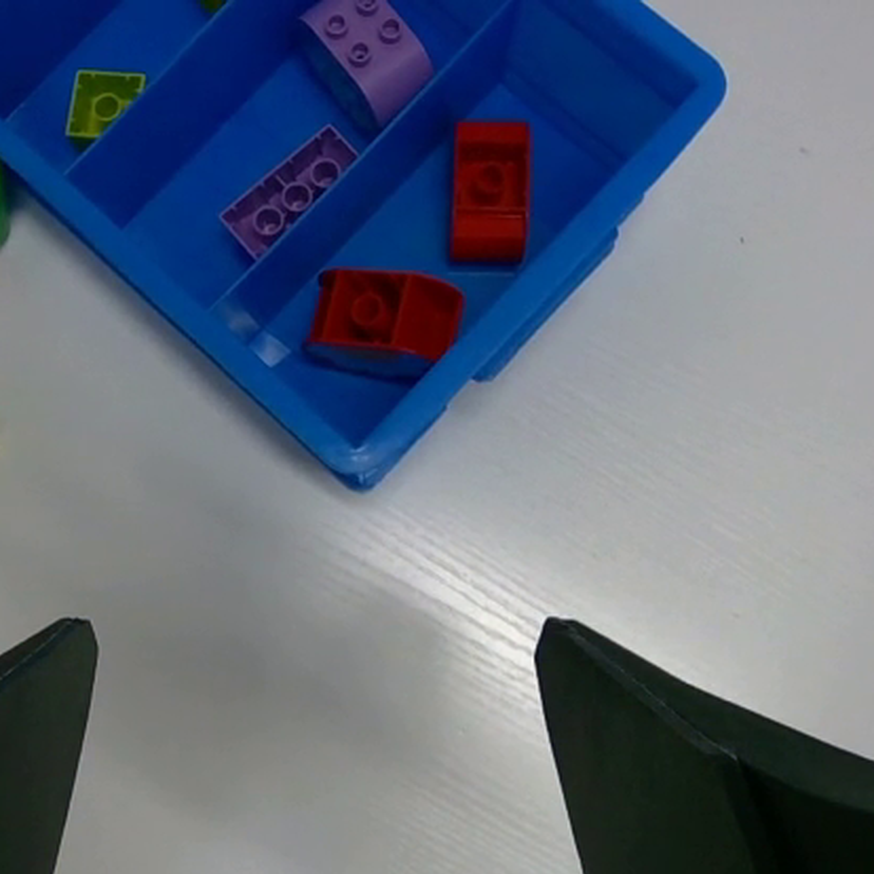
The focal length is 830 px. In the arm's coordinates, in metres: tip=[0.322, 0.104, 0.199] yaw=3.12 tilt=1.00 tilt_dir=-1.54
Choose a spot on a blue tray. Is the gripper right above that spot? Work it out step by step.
Blue tray: at (613, 89)
Spot straight below the gripper: (357, 638)
Offset right in the picture ~ 0.106 m
Offset up in the picture ~ 0.215 m
Picture right, in the arm's axes = (cos(yaw), sin(yaw)) = (cos(3.12), sin(3.12)) = (-1.000, 0.022)
Picture up, in the arm's axes = (-sin(yaw), cos(yaw)) = (-0.022, -1.000)
Move = offset right * picture right + offset up * picture up = 0.106 * (-1.000, 0.022) + 0.215 * (-0.022, -1.000) = (-0.111, -0.213) m
New position = tip + move = (0.322, 0.104) + (-0.111, -0.213) = (0.211, -0.109) m
Length of the move = sqrt((-0.111)**2 + (-0.213)**2) = 0.240 m
Lined up (within 0.02 m)? 0.240 >= 0.02, so no
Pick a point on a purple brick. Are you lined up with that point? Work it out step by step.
Purple brick: at (372, 62)
Spot straight below the gripper: (357, 638)
Offset right in the picture ~ 0.011 m
Offset up in the picture ~ 0.235 m
Picture right, in the arm's axes = (cos(yaw), sin(yaw)) = (cos(3.12), sin(3.12)) = (-1.000, 0.022)
Picture up, in the arm's axes = (-sin(yaw), cos(yaw)) = (-0.022, -1.000)
Move = offset right * picture right + offset up * picture up = 0.011 * (-1.000, 0.022) + 0.235 * (-0.022, -1.000) = (-0.016, -0.235) m
New position = tip + move = (0.322, 0.104) + (-0.016, -0.235) = (0.306, -0.131) m
Length of the move = sqrt((-0.016)**2 + (-0.235)**2) = 0.236 m
Lined up (within 0.02 m)? 0.236 >= 0.02, so no
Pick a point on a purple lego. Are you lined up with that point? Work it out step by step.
Purple lego: at (264, 212)
Spot straight below the gripper: (357, 638)
Offset right in the picture ~ -0.037 m
Offset up in the picture ~ 0.181 m
Picture right, in the arm's axes = (cos(yaw), sin(yaw)) = (cos(3.12), sin(3.12)) = (-1.000, 0.022)
Picture up, in the arm's axes = (-sin(yaw), cos(yaw)) = (-0.022, -1.000)
Move = offset right * picture right + offset up * picture up = -0.037 * (-1.000, 0.022) + 0.181 * (-0.022, -1.000) = (0.033, -0.182) m
New position = tip + move = (0.322, 0.104) + (0.033, -0.182) = (0.355, -0.078) m
Length of the move = sqrt(0.033**2 + (-0.182)**2) = 0.185 m
Lined up (within 0.02 m)? 0.185 >= 0.02, so no
